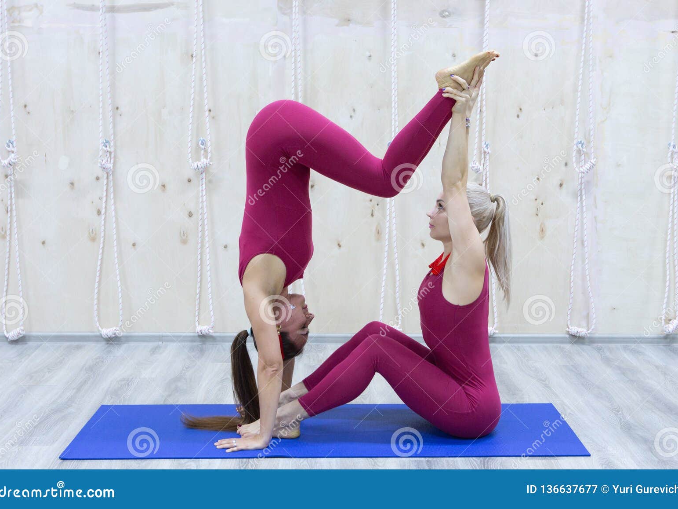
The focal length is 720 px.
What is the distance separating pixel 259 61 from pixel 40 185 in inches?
49.8

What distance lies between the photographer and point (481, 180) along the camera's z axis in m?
3.61

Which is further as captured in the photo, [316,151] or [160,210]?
[160,210]

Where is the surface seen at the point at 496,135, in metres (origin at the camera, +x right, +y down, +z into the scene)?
(0.78, -0.59, 3.59)

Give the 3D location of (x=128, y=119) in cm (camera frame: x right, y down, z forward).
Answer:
(-104, -67, 356)

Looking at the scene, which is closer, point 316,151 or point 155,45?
point 316,151

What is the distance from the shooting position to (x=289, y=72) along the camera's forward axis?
3.52 meters

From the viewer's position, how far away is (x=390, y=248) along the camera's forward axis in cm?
364

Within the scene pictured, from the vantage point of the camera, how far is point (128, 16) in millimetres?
3503

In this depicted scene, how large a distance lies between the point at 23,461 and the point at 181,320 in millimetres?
1386

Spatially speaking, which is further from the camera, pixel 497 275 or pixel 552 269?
pixel 552 269

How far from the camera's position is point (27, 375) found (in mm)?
3251

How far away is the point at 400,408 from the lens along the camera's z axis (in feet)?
9.44

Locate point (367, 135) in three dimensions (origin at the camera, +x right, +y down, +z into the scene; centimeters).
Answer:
(14, -59, 358)

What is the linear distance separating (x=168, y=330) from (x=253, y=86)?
1.30 meters

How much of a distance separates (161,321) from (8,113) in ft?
4.18

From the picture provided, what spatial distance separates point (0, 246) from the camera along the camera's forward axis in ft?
12.0

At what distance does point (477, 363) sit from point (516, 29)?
184cm

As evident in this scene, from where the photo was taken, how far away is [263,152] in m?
2.34

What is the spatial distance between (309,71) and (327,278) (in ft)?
3.38
